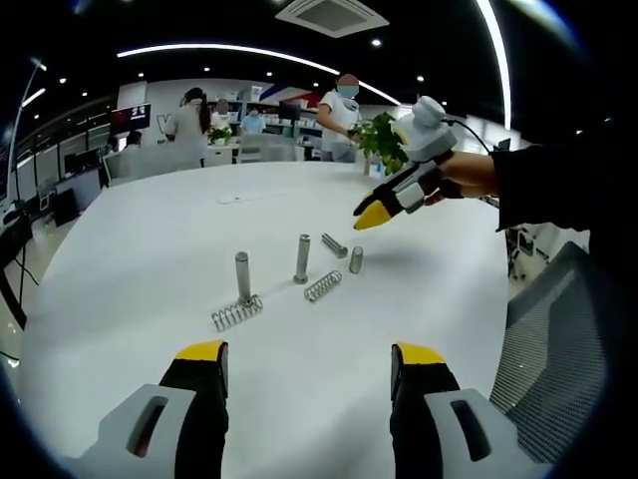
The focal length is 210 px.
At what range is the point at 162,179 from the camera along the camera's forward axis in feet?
2.236

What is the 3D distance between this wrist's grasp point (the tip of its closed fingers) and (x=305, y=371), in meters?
0.051

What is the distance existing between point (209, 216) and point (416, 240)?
0.421 metres

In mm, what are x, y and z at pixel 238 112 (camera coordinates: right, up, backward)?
(-1775, 3181, -3954)

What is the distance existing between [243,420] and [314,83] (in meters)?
6.803

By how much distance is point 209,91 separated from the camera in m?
3.754

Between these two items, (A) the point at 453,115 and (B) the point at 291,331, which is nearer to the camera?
(B) the point at 291,331

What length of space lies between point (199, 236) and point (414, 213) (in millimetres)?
556

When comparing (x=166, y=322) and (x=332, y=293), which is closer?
(x=166, y=322)

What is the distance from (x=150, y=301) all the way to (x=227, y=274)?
103 mm

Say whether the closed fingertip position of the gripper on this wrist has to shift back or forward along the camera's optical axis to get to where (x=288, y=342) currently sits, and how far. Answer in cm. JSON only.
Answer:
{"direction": "forward", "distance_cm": 5.5}

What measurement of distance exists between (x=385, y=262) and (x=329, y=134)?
1.473 m

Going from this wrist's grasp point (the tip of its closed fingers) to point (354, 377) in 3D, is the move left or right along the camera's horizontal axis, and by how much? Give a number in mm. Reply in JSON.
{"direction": "right", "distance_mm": 28}

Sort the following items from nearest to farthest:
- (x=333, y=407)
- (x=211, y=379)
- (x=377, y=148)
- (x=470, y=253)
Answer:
(x=211, y=379) → (x=333, y=407) → (x=470, y=253) → (x=377, y=148)

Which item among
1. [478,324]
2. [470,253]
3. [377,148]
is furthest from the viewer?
[377,148]

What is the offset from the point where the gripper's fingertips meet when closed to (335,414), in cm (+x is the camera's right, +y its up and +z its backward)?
(1.1, -6.0, 0.0)

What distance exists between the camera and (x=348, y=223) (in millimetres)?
425

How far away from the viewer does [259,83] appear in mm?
4347

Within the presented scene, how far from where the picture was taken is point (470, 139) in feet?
11.922

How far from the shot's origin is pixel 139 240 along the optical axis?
0.889 feet

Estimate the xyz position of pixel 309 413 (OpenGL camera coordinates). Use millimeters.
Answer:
(-4, -116, -116)

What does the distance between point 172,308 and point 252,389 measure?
120 mm

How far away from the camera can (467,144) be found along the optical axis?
3724mm

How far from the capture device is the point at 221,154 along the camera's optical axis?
2.489m

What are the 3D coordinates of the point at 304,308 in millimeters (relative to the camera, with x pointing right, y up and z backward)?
(-11, -61, -210)

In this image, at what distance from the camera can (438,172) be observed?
21.5 cm

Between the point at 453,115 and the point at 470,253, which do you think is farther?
the point at 453,115
